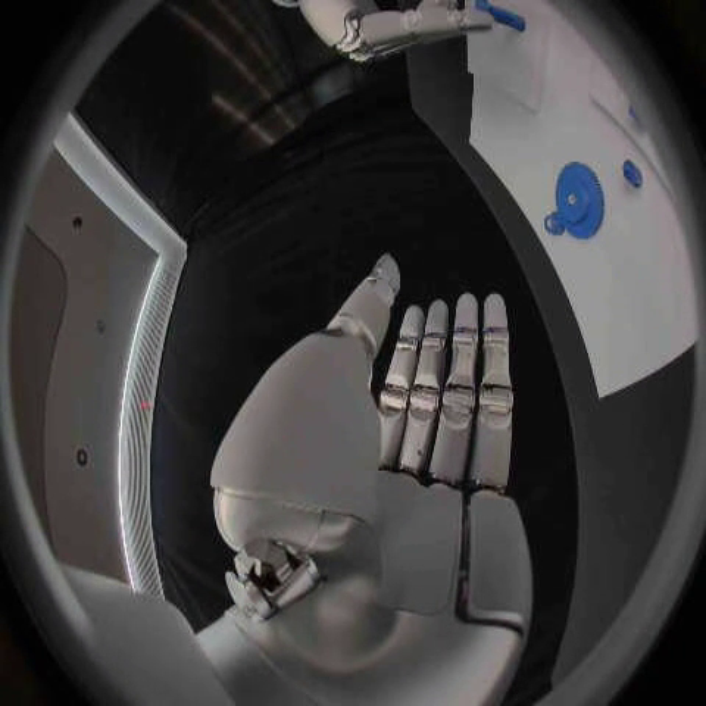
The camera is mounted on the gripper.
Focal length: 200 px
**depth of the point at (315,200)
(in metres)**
1.010 metres.

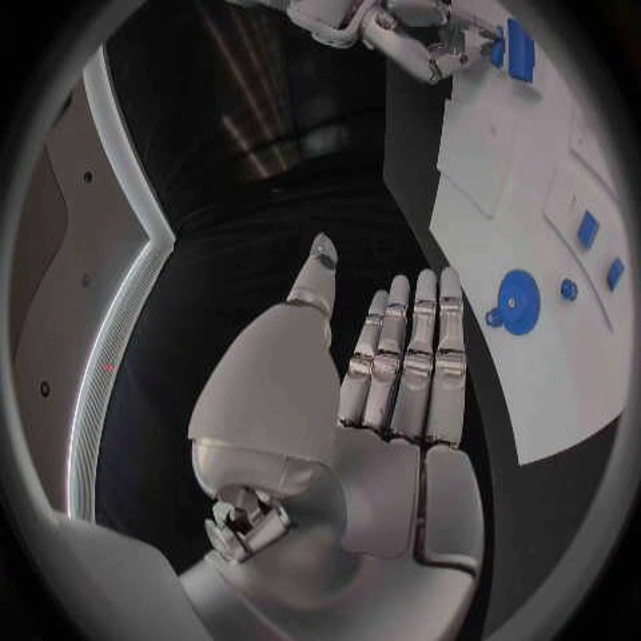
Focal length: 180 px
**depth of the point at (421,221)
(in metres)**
0.362 metres.

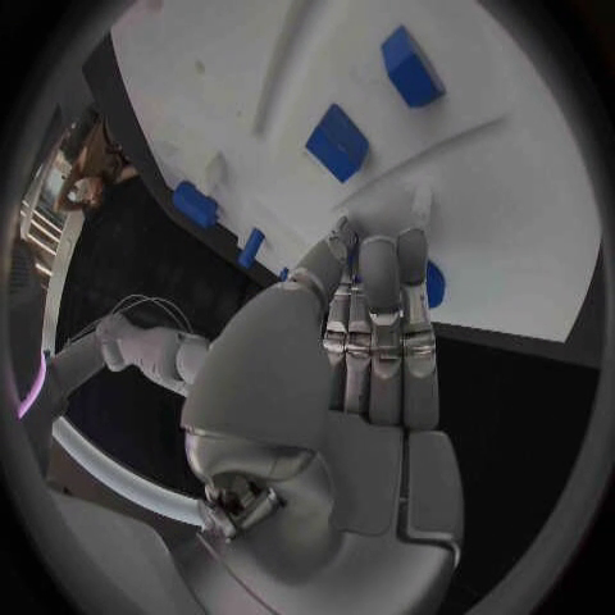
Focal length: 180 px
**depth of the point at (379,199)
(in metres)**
0.094 metres.

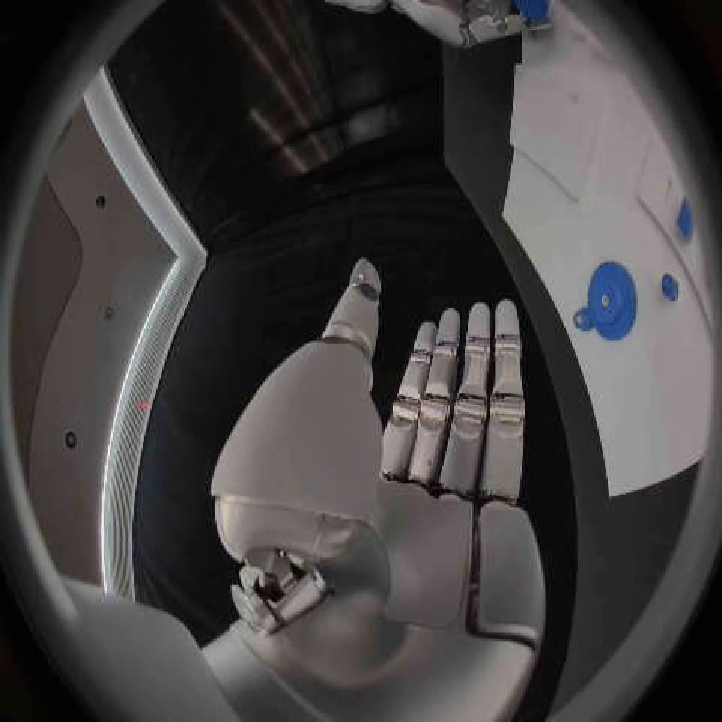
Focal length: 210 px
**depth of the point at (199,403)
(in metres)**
1.012 metres.

